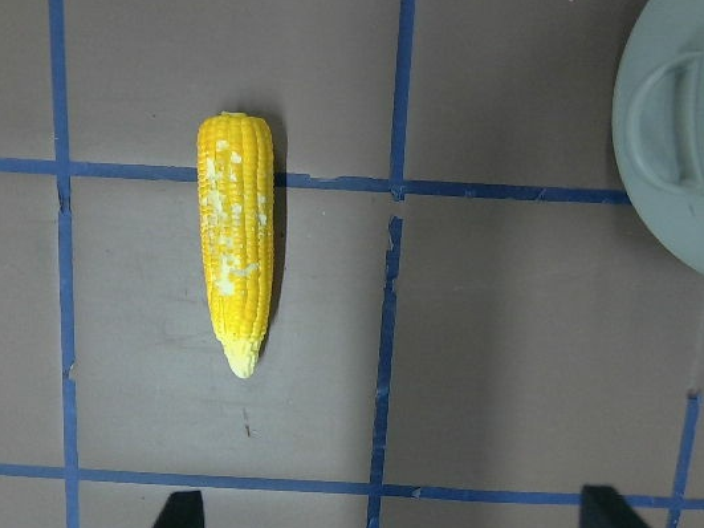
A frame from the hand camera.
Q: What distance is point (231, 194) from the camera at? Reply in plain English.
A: I'd say 39.3 centimetres.
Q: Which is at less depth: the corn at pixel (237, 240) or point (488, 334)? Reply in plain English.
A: The corn at pixel (237, 240) is closer.
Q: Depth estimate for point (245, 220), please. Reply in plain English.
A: It's 39.9 centimetres away.
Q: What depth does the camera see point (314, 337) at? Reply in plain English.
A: About 46.1 centimetres.
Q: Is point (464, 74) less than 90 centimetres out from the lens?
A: Yep
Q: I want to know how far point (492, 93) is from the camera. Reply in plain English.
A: It's roughly 43.3 centimetres from the lens.
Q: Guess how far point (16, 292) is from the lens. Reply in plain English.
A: Depth: 45.1 centimetres.
